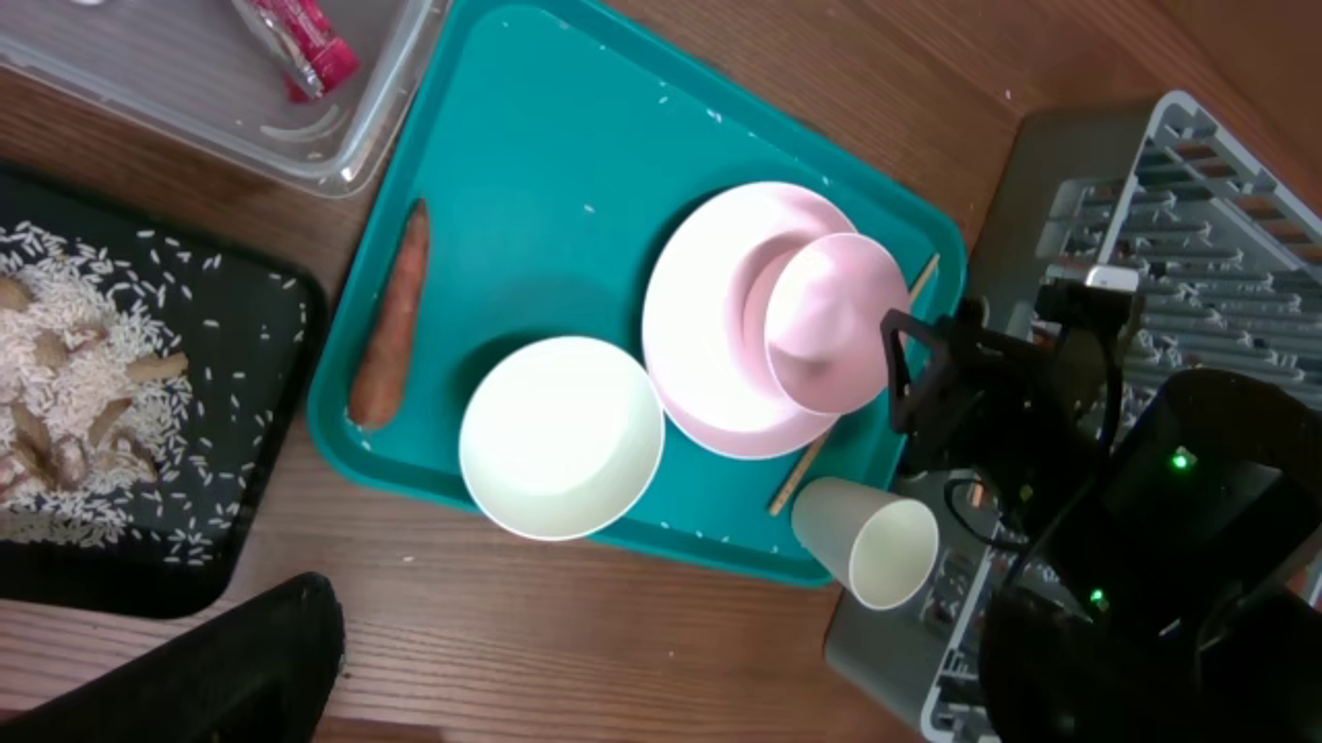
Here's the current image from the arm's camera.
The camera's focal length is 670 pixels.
Could you work out how the teal tray at pixel (581, 133) must move to reach the white bowl at pixel (562, 434), in terms of the camera's left/right, up/down and forward/back? Report lengths in inches.
left by 0.5, down by 7.1, forward by 0.3
Is the white bowl at pixel (562, 434) narrow enough for fingers limited to a 2 inches opening? Yes or no?
no
Given the teal tray at pixel (581, 133), is the chopstick at pixel (930, 269) down or up from it in the picture?
down
I need the teal tray at pixel (581, 133) at the chopstick at pixel (930, 269). Do I move it left or right in the picture?
right
